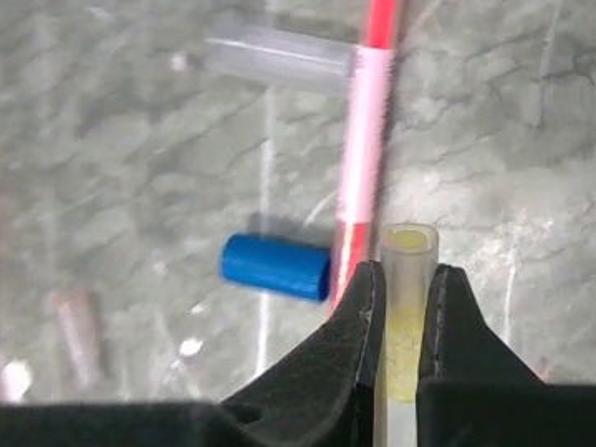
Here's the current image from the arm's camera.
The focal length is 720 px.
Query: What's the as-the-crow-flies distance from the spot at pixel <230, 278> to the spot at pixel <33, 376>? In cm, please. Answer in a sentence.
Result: The distance of the spot at pixel <230, 278> from the spot at pixel <33, 376> is about 11.1 centimetres.
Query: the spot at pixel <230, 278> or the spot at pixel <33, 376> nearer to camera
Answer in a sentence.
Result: For the spot at pixel <230, 278> versus the spot at pixel <33, 376>, closer to the camera is the spot at pixel <230, 278>.
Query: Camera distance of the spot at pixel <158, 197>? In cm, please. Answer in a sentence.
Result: The spot at pixel <158, 197> has a depth from the camera of 23.6 centimetres.
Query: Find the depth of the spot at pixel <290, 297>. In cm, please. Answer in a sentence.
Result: The camera's distance to the spot at pixel <290, 297> comes out to 22.8 centimetres.
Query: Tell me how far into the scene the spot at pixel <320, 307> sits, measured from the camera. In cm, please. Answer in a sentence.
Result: The spot at pixel <320, 307> is at a depth of 22.5 centimetres.
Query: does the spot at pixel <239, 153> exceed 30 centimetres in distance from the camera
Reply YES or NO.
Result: NO.
